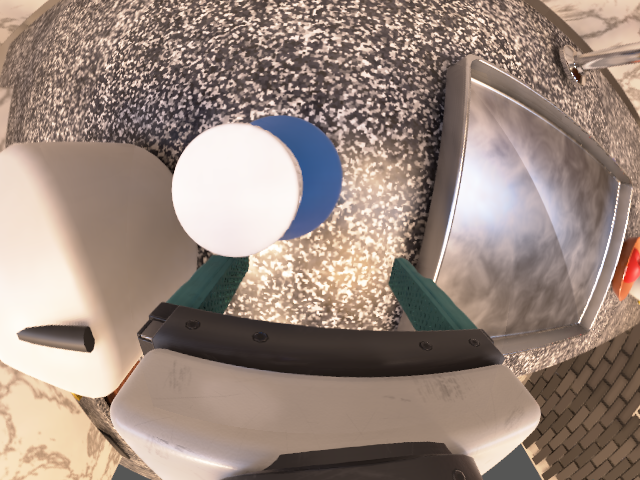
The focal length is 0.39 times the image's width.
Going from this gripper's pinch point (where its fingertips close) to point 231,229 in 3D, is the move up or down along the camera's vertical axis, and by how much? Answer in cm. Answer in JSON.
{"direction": "up", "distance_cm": 2.0}

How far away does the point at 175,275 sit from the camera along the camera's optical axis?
0.20 m

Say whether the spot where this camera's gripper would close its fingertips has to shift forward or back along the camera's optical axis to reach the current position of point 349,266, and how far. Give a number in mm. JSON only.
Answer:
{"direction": "forward", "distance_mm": 111}

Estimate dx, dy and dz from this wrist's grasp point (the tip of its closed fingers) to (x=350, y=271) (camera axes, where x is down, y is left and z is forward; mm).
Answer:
(20, -36, 112)

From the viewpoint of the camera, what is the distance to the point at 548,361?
0.40 meters

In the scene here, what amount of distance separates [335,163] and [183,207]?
8.1 centimetres

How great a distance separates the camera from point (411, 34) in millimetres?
214

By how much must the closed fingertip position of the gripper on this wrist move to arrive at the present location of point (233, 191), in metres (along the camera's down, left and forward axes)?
(-0.029, 0.021, -0.133)

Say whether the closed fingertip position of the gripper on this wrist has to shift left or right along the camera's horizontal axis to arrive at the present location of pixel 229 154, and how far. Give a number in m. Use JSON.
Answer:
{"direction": "left", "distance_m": 0.021}

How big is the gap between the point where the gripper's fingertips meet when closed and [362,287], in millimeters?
137

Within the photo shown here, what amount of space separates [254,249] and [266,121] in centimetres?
7.6

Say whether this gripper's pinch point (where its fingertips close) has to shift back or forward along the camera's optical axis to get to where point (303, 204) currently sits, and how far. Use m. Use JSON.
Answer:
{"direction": "back", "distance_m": 0.090}

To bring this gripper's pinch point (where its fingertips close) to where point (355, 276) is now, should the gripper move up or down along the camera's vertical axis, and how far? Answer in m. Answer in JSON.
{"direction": "down", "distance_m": 0.027}

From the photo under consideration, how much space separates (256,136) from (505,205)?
1.098ft

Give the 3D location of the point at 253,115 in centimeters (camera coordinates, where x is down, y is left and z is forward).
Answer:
(-13.8, 7.4, 24.3)

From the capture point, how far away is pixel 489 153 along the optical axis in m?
0.24

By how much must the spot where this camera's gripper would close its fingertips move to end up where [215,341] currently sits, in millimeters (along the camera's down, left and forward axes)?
(9, 30, -126)

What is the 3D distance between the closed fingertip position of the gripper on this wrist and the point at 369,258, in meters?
0.12

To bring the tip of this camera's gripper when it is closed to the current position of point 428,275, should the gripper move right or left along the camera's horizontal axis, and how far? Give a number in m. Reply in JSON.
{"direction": "right", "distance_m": 0.116}

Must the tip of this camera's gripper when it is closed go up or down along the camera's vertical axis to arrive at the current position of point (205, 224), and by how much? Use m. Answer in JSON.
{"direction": "up", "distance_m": 0.022}
